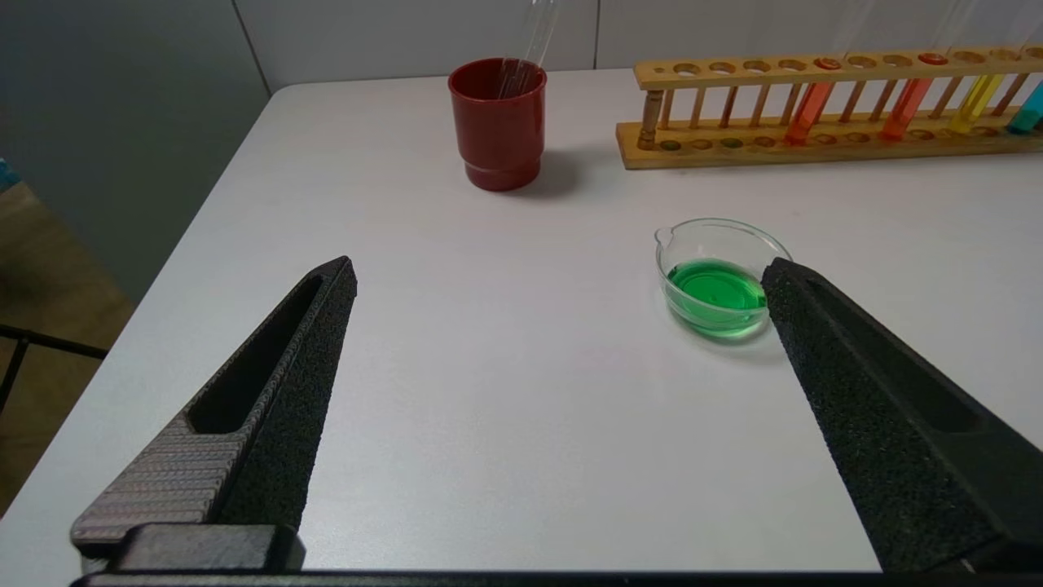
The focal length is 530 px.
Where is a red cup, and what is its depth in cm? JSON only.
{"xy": [498, 123], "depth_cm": 42.1}
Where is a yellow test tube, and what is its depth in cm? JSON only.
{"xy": [972, 115], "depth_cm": 47.2}
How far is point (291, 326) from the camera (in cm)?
9.8
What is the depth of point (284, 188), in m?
0.48
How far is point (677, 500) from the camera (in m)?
0.28
